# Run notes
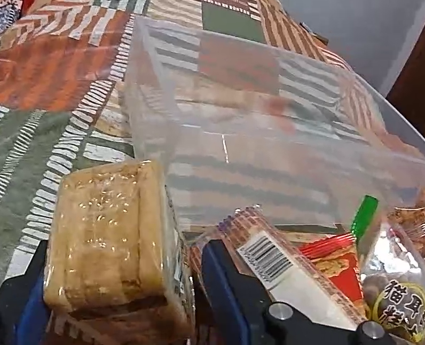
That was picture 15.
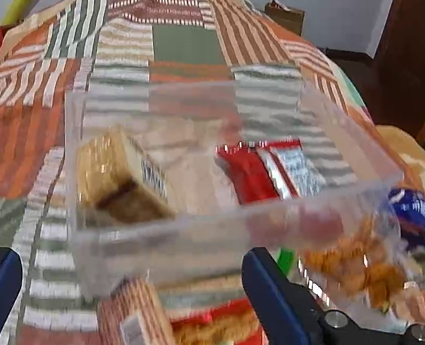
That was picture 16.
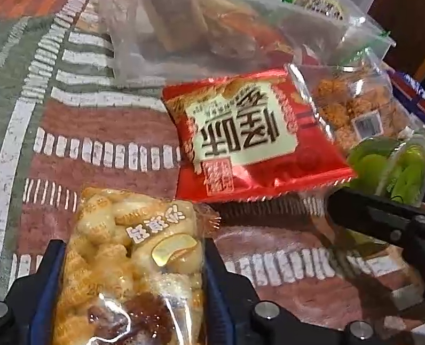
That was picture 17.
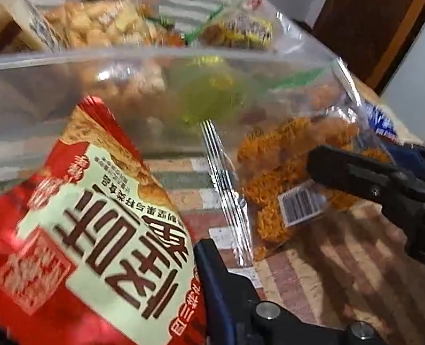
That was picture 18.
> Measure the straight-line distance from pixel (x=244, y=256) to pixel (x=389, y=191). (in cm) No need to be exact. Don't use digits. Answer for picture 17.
Eight centimetres.
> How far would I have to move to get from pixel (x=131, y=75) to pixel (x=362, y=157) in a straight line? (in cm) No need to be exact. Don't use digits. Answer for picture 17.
Fifteen centimetres.
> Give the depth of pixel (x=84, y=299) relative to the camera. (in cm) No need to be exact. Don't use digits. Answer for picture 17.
Eight centimetres.
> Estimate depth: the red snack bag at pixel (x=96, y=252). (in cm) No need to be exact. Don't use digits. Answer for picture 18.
Seven centimetres.
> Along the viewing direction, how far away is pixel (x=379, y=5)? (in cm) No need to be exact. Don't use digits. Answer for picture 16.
One hundred ninety-four centimetres.
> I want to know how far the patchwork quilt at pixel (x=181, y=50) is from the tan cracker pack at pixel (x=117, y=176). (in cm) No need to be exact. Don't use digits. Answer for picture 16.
Thirty-four centimetres.
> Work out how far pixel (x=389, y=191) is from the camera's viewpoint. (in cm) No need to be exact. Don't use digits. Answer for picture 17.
Fourteen centimetres.
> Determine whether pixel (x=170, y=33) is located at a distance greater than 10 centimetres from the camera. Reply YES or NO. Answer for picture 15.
YES.
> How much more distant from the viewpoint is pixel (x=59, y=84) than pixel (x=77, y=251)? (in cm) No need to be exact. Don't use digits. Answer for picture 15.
Seventeen centimetres.
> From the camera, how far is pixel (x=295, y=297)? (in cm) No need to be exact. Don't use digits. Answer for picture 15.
Eleven centimetres.
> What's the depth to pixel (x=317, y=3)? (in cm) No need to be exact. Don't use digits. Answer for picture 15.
One hundred sixty-five centimetres.
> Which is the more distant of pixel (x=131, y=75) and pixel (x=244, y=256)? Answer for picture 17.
Pixel (x=131, y=75).
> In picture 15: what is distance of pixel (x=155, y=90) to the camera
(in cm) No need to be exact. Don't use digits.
Seventeen centimetres.
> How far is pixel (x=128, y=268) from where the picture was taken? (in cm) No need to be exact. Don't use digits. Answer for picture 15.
Eight centimetres.
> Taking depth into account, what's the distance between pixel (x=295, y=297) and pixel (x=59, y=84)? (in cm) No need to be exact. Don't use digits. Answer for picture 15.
Twenty-six centimetres.
